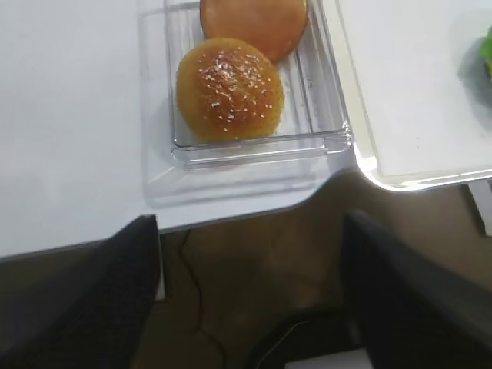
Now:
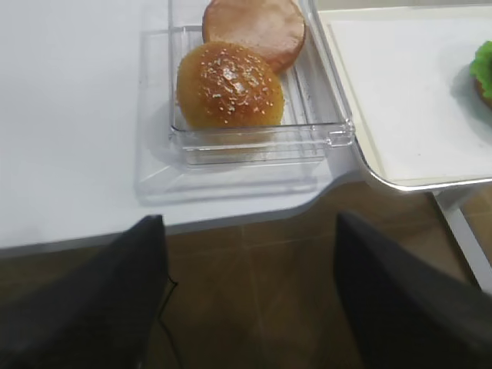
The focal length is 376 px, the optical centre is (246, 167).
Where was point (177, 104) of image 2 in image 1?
[177, 109]
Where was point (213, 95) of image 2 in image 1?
[212, 104]
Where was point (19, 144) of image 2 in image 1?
[31, 147]
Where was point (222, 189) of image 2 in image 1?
[225, 189]
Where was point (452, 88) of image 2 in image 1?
[460, 67]
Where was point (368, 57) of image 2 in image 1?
[375, 33]
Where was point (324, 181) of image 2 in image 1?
[322, 177]
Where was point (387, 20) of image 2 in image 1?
out of view
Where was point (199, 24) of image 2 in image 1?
[197, 0]
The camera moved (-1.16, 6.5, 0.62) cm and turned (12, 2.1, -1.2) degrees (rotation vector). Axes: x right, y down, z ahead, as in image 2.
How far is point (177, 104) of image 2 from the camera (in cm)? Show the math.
Same point in image 1: (177, 109)
Lens distortion: small
With the camera's turn undone = (177, 109) rotated by (-12, -2.1, 1.2) degrees = (164, 187)
Parallax in y = 187 - 104 = 83 px
Pixels from centre = 187 - 167 = 20 px
Depth = (focal length * move down - pixels from centre * move ahead) / parallax = (376 * 6.5 - 20 * 0.62) / 83 = (2444 - 12.4) / 83 = 2431.6 / 83 = 29.3 cm
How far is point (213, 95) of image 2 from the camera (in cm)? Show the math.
Same point in image 1: (212, 104)
Lens distortion: small
With the camera's turn undone = (212, 104) rotated by (-12, -2.1, 1.2) degrees = (199, 182)
Parallax in y = 182 - 95 = 87 px
Pixels from centre = 182 - 167 = 15 px
Depth = (focal length * move down - pixels from centre * move ahead) / parallax = (376 * 6.5 - 15 * 0.62) / 87 = (2444 - 9.3) / 87 = 2434.7 / 87 = 28.0 cm
